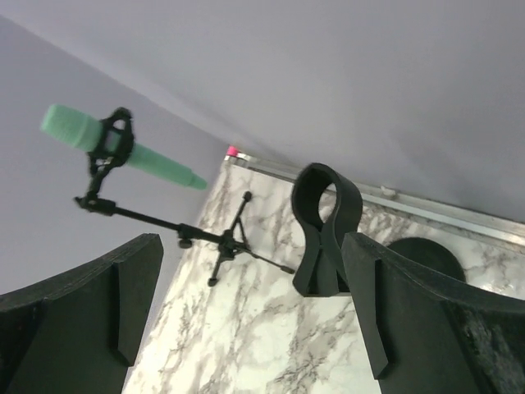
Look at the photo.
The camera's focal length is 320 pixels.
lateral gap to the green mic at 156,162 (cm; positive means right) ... -14.6
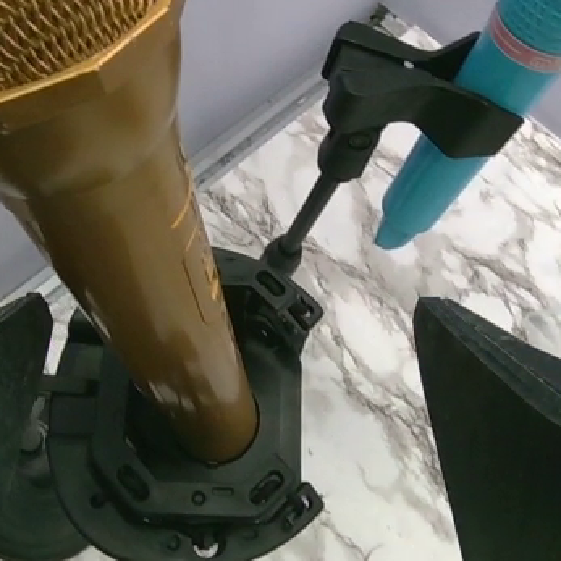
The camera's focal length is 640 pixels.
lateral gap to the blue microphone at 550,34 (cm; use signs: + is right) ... +10.5
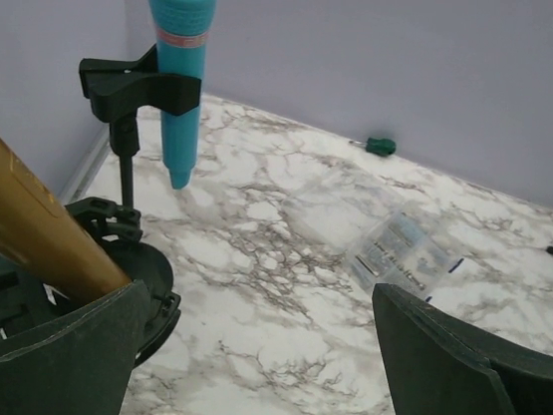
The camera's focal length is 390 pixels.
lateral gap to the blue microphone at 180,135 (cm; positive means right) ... -7.7
